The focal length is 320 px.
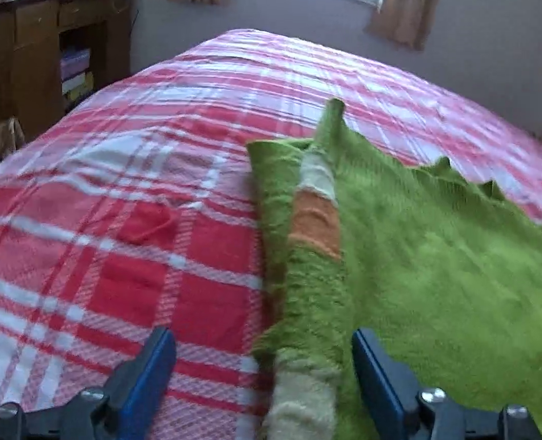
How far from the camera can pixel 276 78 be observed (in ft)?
1.472

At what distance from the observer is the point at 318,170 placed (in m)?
0.174

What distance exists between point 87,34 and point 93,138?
1830mm

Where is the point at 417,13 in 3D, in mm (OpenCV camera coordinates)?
(892, -1283, 1464)

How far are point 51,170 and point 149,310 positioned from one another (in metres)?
0.137

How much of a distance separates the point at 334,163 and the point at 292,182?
44 millimetres

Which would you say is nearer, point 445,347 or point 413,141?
point 445,347

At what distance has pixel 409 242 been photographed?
0.187 metres

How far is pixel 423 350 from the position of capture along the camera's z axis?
0.388 ft

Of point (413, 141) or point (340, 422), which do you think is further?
point (413, 141)

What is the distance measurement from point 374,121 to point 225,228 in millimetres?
315

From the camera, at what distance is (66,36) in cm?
125.8

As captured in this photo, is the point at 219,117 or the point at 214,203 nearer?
the point at 214,203

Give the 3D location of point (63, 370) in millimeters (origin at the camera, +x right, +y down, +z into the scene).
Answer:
(-77, 54, 88)

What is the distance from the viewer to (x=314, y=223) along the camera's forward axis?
14.3 centimetres

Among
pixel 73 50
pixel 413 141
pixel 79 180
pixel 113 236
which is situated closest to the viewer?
pixel 113 236

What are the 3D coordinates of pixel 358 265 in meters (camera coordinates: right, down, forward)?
(0.044, 0.022, 0.151)

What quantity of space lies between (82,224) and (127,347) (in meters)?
0.078

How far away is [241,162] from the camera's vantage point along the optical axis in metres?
0.223

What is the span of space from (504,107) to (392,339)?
2.523m

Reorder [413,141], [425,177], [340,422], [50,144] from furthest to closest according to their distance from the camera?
[413,141] → [425,177] → [50,144] → [340,422]

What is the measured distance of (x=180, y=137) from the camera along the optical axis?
23.1cm

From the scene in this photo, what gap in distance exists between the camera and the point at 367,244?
0.167 meters
